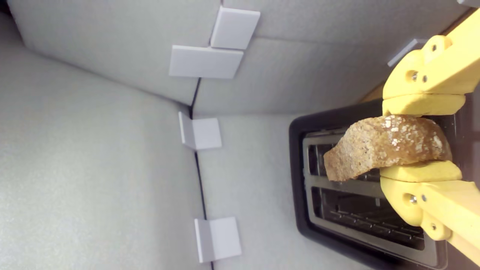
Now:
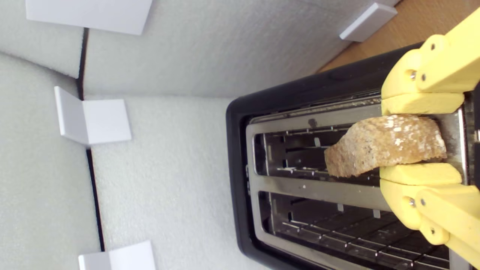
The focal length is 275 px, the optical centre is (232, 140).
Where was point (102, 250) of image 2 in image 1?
[205, 219]
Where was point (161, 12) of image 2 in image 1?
[246, 64]
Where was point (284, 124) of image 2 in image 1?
[330, 139]
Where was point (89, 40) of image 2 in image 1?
[201, 83]
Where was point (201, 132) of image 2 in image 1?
[271, 141]
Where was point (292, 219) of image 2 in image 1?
[339, 210]
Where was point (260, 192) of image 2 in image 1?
[313, 187]
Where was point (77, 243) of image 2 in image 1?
[193, 211]
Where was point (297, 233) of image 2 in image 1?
[340, 218]
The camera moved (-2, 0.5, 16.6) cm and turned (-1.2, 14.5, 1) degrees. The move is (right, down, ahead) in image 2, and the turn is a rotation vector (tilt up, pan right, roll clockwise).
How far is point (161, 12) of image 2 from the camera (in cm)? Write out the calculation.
Match in image 1: (246, 64)
Lens distortion: small
Without the rotation = (246, 64) rotated by (1.2, -14.5, -1) degrees = (174, 57)
Disparity in y = 57 − 12 = 45 px
Pixels from centre = 57 − 140 = -83 px
Depth = (focal length × move down − pixels from centre × move ahead) ÷ disparity = (275 × 0.5 − (-83) × 16.6) ÷ 45 = (137.5 − (-1377.8)) ÷ 45 = 1515.3 ÷ 45 = 33.7 cm
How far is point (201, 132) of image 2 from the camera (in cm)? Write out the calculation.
Match in image 1: (271, 141)
Lens distortion: small
Without the rotation = (271, 141) rotated by (1.2, -14.5, -1) degrees = (201, 135)
Disparity in y = 135 − 132 = 3 px, too small to triangulate
Estimated depth ≈ 52.7 cm
